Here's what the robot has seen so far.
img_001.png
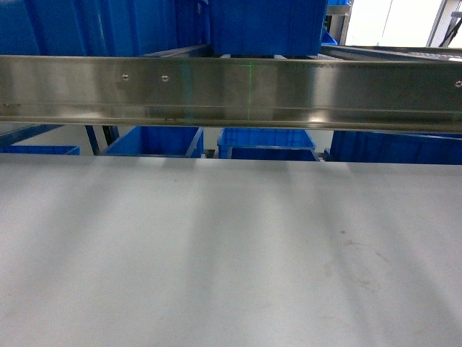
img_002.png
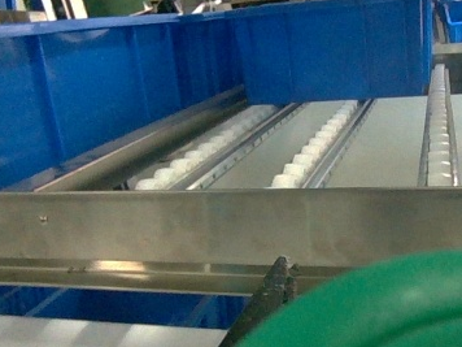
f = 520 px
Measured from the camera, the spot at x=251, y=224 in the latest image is 43.0 centimeters away.
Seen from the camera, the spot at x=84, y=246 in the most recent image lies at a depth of 51.7 centimeters.
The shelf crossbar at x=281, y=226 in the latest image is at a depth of 42.0 centimeters.
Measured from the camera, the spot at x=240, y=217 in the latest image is 43.2 centimeters away.
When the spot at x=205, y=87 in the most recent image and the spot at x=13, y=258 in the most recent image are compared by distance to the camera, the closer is the spot at x=13, y=258 in the most recent image.
